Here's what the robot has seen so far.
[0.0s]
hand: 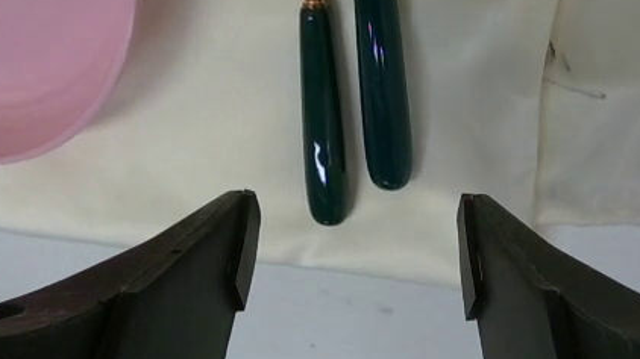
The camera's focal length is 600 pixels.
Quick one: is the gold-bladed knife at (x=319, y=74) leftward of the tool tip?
Yep
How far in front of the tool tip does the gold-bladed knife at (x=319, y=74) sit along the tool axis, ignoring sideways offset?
About 5.6 centimetres
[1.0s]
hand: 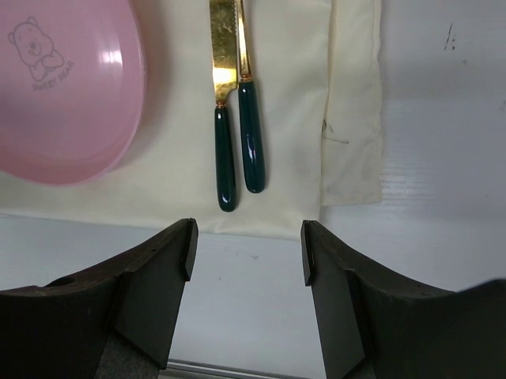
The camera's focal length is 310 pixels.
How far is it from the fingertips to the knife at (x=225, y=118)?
About 9.9 centimetres
